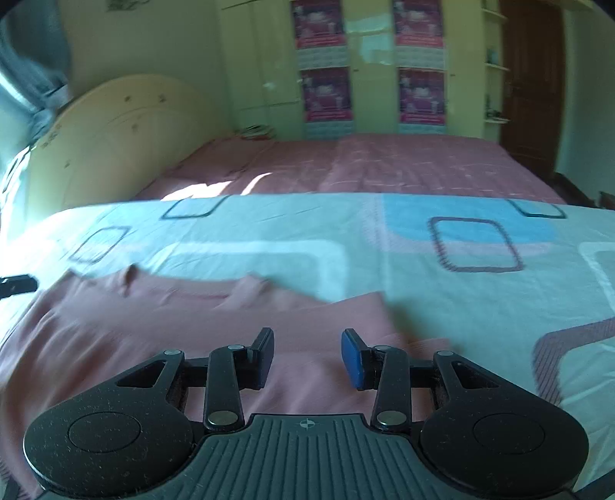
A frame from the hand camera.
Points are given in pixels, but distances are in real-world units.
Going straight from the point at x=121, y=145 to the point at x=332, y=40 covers 162.0 cm.
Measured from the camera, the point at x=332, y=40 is 161.8 cm away.
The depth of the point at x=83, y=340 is 22.7 cm.
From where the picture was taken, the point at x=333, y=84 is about 184.7 cm away.
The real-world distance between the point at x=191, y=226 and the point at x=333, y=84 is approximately 199.1 cm.
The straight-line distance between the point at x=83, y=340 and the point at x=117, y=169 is 114.9 cm.
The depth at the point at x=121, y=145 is 103.3 cm.
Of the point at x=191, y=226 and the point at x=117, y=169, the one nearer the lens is the point at x=191, y=226.
